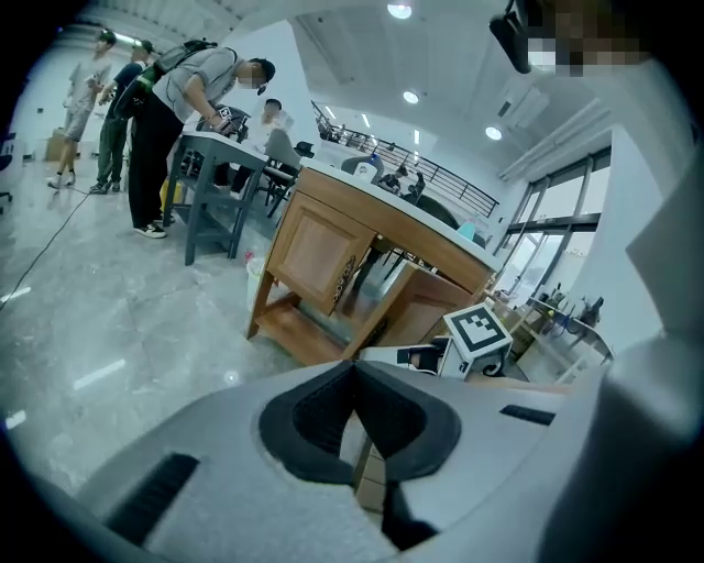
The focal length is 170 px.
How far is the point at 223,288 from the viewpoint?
0.839 meters

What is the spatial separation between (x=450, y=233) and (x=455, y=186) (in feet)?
21.718

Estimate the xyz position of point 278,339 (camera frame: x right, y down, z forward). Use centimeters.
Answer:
(-29.6, 25.5, 62.6)

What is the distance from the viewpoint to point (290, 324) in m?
0.717

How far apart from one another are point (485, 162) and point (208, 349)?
7766 millimetres

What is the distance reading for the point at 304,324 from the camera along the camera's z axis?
0.759 m

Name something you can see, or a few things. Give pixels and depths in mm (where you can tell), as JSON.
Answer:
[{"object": "open door", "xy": [424, 312]}, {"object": "cabinet", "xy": [320, 258], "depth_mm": 463}]

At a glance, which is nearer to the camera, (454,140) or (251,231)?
(251,231)

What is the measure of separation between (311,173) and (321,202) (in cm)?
9.5

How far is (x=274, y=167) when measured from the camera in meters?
1.386

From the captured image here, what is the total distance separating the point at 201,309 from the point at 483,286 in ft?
3.643

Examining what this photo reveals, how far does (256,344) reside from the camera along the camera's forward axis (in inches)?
26.55

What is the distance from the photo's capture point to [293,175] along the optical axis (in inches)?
53.57

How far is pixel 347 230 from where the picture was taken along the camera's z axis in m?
0.418

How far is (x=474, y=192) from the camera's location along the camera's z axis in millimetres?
4743

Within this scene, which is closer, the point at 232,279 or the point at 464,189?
the point at 232,279

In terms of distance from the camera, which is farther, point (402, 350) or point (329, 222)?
point (329, 222)

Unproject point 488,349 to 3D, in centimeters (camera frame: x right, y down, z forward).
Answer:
(14.8, 7.8, 14.0)
